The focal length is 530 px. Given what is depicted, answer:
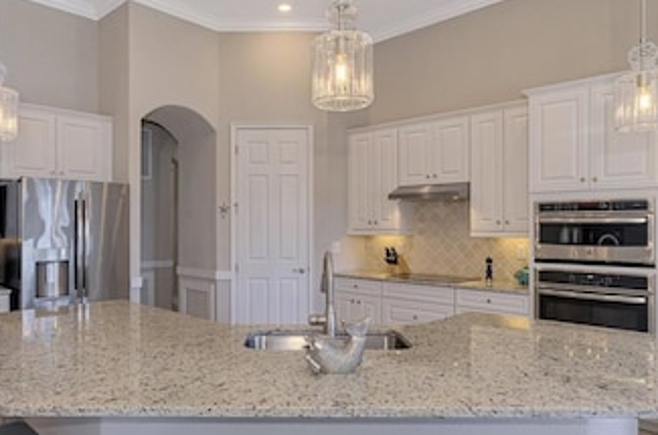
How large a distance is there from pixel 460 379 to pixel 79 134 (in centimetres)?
388

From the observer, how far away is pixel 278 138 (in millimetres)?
5134

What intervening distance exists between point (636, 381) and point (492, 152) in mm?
2953

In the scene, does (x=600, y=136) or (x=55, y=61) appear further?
(x=55, y=61)

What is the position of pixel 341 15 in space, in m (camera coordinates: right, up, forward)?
(0.04, 0.85, 2.27)

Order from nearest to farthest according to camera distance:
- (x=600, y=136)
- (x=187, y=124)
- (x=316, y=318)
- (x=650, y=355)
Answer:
1. (x=650, y=355)
2. (x=316, y=318)
3. (x=600, y=136)
4. (x=187, y=124)

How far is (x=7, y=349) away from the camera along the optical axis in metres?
1.81

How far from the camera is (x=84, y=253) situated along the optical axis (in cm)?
398

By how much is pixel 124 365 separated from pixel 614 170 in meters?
3.27

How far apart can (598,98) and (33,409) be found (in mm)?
3748

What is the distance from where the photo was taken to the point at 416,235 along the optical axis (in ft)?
17.2

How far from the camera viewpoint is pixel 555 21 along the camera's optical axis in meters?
4.28

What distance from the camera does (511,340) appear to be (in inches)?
84.0

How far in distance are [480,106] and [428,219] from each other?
1154 millimetres

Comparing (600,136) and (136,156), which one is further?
(136,156)

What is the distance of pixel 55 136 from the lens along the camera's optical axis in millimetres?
4145

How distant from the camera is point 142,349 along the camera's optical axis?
73.8 inches

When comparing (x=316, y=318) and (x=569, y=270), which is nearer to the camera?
(x=316, y=318)

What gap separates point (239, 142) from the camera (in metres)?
5.07

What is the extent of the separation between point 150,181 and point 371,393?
5335mm

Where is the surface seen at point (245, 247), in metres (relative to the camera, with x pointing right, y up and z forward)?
(-0.83, -0.30, 5.03)

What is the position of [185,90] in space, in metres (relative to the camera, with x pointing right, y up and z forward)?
(-1.35, 1.17, 4.78)

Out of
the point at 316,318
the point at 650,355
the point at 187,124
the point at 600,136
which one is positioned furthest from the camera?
the point at 187,124
